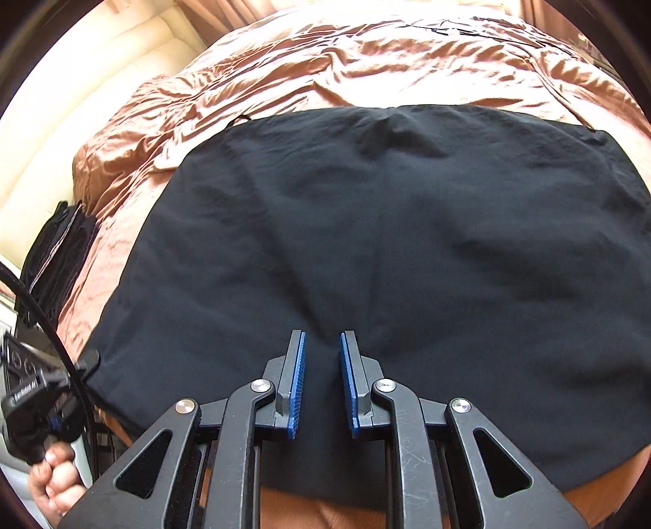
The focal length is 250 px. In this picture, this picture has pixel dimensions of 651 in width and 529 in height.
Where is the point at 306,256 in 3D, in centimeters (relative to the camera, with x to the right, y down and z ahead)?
(-0.9, -1.3, 13.7)

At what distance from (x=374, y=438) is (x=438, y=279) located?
75 millimetres

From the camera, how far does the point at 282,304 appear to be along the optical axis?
13.3 cm

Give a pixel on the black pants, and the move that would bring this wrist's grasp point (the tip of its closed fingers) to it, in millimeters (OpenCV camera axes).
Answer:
[366,252], offset (20, -50, -2)

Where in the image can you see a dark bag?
(53, 261)

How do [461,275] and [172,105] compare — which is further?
[172,105]

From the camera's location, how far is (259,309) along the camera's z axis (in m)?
0.14

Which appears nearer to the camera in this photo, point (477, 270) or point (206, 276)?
point (477, 270)

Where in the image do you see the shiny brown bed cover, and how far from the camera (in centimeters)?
(326,69), 31.4 centimeters

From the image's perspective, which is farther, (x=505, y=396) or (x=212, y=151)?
(x=212, y=151)

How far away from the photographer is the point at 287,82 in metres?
0.33

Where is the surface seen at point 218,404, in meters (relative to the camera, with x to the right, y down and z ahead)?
(-0.035, 0.042, 0.074)

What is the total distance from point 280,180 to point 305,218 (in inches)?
1.60

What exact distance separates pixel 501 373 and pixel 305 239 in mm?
121

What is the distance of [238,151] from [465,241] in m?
0.19

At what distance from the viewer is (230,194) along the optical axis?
0.17 m

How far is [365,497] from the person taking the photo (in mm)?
83

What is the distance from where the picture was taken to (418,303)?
0.362 ft

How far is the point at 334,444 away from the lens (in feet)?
0.33

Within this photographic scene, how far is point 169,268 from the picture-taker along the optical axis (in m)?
0.17
